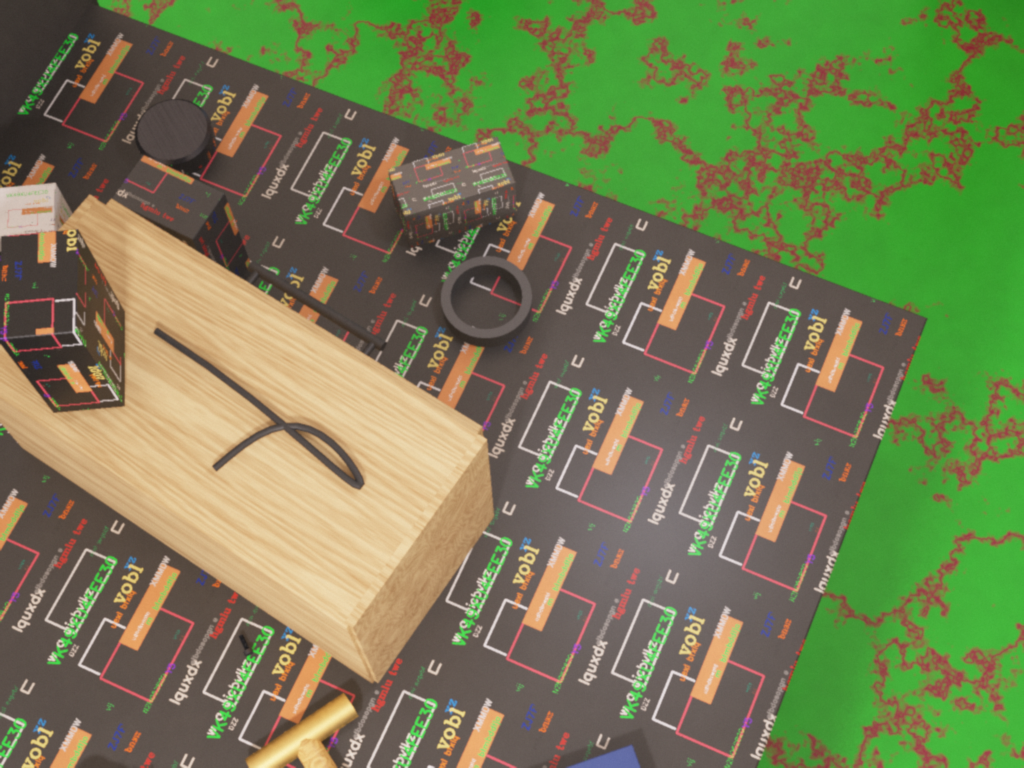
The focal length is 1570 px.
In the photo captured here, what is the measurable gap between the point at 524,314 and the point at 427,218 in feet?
0.476

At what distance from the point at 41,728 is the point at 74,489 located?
0.798 feet

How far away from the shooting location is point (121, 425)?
140.0 centimetres

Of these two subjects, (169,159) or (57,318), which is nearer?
(57,318)

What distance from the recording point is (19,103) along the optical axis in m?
1.783

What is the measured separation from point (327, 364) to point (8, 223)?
1.437 ft

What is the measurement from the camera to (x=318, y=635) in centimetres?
146.9

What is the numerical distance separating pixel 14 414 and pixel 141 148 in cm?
40.2

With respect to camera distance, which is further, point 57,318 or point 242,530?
point 242,530

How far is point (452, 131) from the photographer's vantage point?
102.06 inches

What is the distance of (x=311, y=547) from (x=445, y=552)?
171 millimetres

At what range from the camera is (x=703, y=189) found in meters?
2.541

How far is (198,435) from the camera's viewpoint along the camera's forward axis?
1395 millimetres

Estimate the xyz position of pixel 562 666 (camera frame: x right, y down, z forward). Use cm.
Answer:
(4.9, 27.5, 153.0)

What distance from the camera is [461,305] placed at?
1683 mm

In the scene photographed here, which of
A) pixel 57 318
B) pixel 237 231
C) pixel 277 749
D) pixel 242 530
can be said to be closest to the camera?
pixel 57 318

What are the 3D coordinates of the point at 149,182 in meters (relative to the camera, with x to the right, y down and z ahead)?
(-0.362, -0.201, 1.572)

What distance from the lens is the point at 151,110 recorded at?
174.4cm

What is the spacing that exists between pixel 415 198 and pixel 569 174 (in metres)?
0.939

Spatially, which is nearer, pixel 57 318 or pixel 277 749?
pixel 57 318

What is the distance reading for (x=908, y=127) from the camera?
2.580 metres

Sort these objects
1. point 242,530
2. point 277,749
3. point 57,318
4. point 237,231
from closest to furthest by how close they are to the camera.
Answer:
point 57,318, point 242,530, point 277,749, point 237,231

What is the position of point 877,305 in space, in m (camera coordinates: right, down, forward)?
(0.389, -0.084, 1.674)
